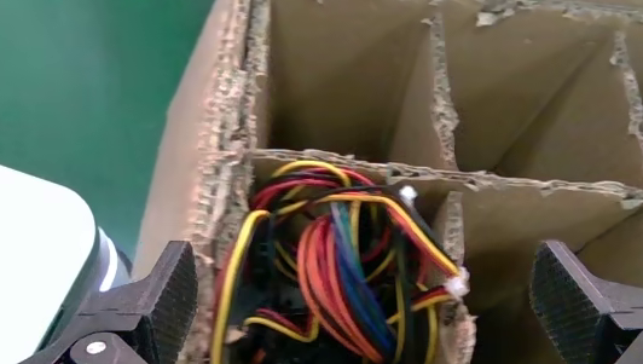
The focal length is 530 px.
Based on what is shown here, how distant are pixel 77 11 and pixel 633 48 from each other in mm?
1361

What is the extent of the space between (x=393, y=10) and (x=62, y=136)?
1.10 m

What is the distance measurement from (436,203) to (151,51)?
4.036 feet

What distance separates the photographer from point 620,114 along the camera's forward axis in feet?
0.78

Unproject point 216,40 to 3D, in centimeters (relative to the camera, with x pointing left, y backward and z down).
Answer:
(4.1, -21.6, -5.6)

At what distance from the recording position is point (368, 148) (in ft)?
1.09

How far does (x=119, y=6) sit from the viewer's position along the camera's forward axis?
4.456 ft

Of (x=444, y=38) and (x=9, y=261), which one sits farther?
(x=9, y=261)

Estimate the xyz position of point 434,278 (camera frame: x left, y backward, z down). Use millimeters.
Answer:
(-40, -184, 34)

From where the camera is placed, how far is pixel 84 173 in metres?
1.14

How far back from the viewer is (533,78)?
11.07 inches

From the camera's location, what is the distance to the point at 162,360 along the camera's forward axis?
0.11 m

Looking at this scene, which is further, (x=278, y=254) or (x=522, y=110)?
(x=522, y=110)

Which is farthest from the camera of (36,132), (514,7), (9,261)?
(36,132)

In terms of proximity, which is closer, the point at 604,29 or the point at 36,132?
the point at 604,29

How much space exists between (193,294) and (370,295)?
2.66 inches

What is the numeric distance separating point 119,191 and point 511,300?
1.00 m

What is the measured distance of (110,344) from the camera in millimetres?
98

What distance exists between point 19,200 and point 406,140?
700 millimetres

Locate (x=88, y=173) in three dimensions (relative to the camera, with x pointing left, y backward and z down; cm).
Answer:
(49.8, -113.8, -1.6)

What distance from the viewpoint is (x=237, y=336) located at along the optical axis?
0.544 feet

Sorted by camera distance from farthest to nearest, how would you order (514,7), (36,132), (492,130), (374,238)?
(36,132), (492,130), (514,7), (374,238)

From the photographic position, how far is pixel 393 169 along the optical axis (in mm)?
200
